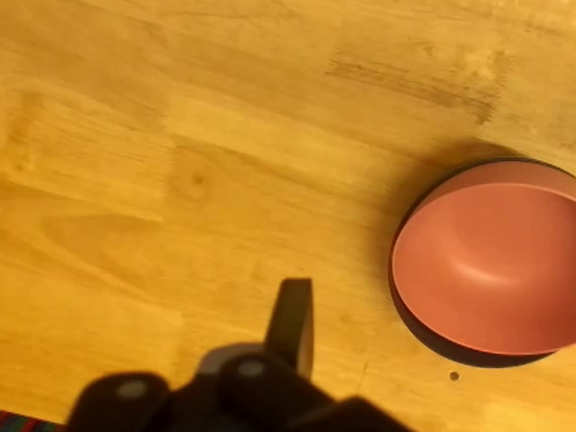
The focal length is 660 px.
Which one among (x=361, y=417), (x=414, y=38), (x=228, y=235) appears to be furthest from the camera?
(x=228, y=235)

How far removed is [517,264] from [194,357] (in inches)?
11.79

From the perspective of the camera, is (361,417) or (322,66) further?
(322,66)

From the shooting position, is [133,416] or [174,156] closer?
[133,416]

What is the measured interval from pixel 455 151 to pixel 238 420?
1.514 feet

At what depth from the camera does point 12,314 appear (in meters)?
0.620

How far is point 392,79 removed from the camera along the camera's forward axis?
1.724ft

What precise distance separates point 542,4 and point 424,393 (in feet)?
1.164

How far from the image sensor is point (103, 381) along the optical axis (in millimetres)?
111

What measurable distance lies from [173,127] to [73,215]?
0.117 metres

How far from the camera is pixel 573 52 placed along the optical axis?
0.506 m

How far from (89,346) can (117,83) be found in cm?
23.8

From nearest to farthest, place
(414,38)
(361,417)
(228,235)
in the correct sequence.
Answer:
(361,417)
(414,38)
(228,235)

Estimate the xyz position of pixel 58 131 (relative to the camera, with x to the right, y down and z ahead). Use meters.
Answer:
(-0.184, -0.068, 0.565)

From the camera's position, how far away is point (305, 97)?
0.536 m

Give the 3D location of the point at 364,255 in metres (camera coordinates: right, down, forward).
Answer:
(0.067, 0.034, 0.571)

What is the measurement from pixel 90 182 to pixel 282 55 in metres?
0.192

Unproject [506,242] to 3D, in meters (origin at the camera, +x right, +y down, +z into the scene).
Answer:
(0.184, 0.022, 0.540)

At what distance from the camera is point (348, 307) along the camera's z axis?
1.925 ft

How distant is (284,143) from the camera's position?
0.549 m

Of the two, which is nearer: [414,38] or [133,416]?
[133,416]

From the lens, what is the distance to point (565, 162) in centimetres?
53.4

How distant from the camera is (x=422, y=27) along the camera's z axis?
20.14 inches
